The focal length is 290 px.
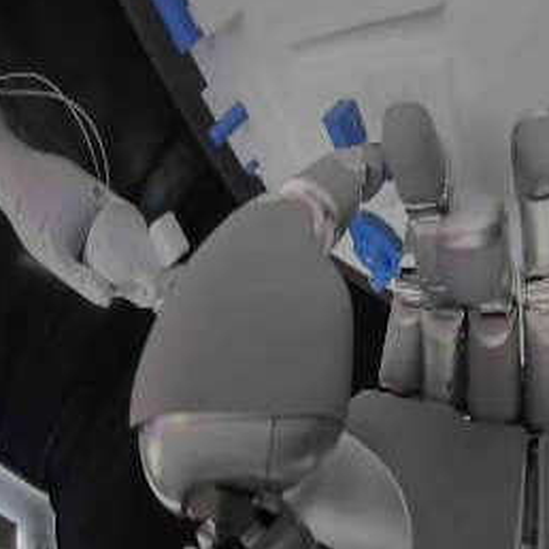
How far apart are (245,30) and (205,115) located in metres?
0.30

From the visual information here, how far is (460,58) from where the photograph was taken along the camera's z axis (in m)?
0.08

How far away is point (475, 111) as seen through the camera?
9.0 centimetres

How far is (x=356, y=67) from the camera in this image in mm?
121

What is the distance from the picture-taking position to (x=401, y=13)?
0.273 ft

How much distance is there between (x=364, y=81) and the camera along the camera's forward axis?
0.12 meters

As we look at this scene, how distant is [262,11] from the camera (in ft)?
0.52

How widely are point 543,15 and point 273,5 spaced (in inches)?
5.43

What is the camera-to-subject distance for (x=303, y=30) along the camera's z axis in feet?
0.44

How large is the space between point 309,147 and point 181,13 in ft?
0.50

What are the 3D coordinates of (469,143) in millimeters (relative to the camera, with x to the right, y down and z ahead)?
(84, -46, 102)

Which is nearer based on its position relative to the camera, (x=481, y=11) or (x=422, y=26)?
(x=481, y=11)

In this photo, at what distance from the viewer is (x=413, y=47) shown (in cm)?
9.6

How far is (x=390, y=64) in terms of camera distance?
0.341 ft

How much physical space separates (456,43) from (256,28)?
0.15 meters

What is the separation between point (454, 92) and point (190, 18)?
0.23 m

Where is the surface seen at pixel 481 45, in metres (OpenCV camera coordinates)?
(0.070, -0.066, 0.071)

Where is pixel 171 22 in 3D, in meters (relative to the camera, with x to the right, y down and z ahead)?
(-0.106, -0.171, 0.221)

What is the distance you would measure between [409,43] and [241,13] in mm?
139

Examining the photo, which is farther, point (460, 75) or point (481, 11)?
point (460, 75)
